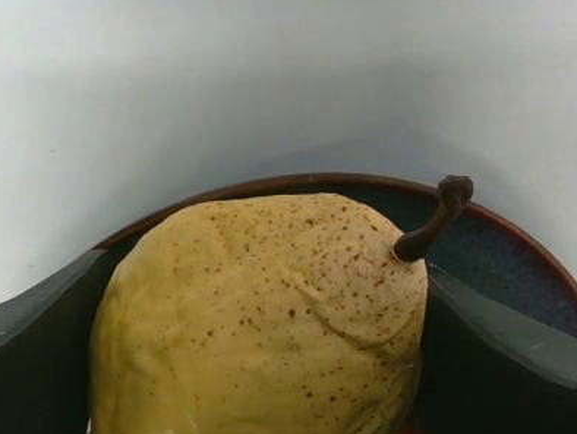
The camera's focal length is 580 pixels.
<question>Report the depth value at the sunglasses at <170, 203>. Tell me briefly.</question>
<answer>I don't see any sunglasses in this image.</answer>
